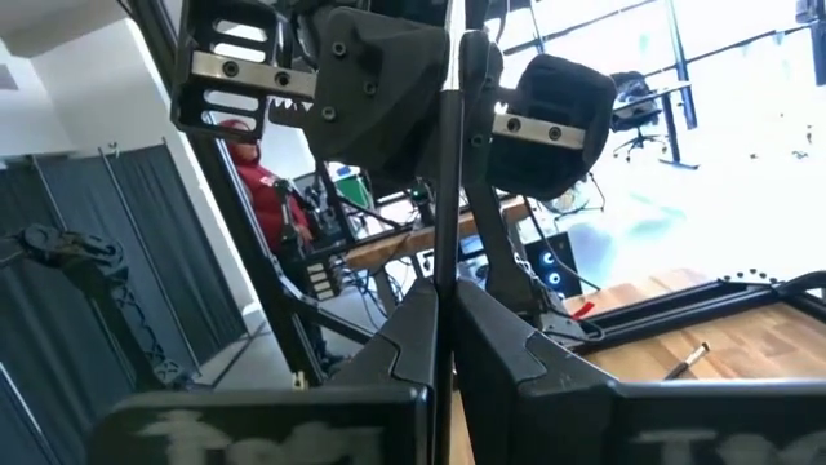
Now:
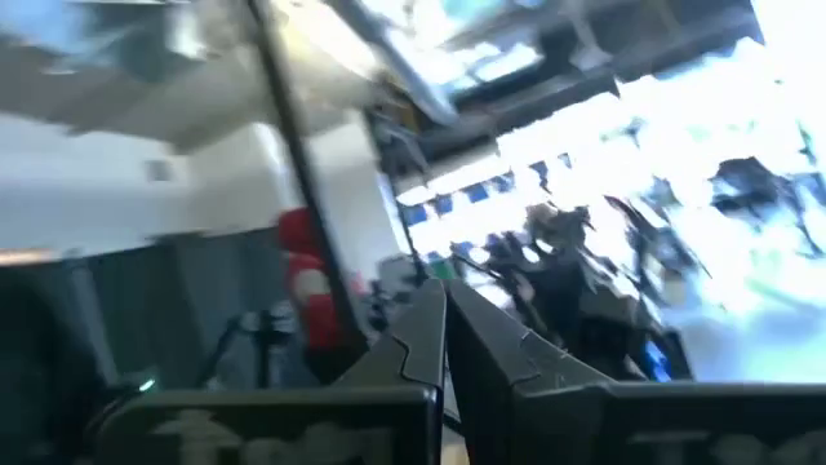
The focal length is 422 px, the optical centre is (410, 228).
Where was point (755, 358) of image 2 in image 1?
[625, 252]
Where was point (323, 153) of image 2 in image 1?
hidden
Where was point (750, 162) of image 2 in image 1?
[632, 75]
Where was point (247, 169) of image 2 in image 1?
[118, 77]
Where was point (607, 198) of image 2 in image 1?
hidden
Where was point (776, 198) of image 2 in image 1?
[650, 110]
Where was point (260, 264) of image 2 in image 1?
[149, 187]
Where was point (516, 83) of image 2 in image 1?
out of view
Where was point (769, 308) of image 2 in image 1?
[639, 209]
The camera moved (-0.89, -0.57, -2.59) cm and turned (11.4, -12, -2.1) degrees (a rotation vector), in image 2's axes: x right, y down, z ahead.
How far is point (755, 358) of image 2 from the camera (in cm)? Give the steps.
Same point in image 1: (625, 252)
Lens distortion: small
With the camera's turn undone = (625, 252) rotated by (-11.4, 12, 2.1) degrees = (760, 360)
Disparity in x = 760 − 755 = 5 px, too small to triangulate
Estimated depth ≈ 240.6 cm
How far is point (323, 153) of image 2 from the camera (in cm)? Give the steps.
Same point in image 1: hidden, so can't triangulate
Estimated depth ≈ 443.1 cm
